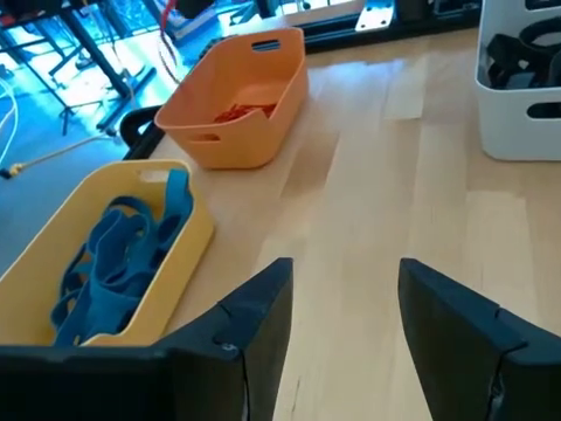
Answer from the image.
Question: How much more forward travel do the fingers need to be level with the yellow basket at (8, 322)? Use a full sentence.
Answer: Moving straight along its axis, the tool tip reaches the level of the yellow basket at (8, 322) after 17.7 centimeters.

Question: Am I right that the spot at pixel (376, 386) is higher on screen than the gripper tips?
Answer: No.

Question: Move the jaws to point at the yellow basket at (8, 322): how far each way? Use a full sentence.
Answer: The in-plane displacement between the gripper axis and the yellow basket at (8, 322) amounts to 27.3 centimeters to the left and 14.4 centimeters down.

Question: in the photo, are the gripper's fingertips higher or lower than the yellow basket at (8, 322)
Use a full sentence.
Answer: In the photo, the gripper's fingertips appear higher than the yellow basket at (8, 322).

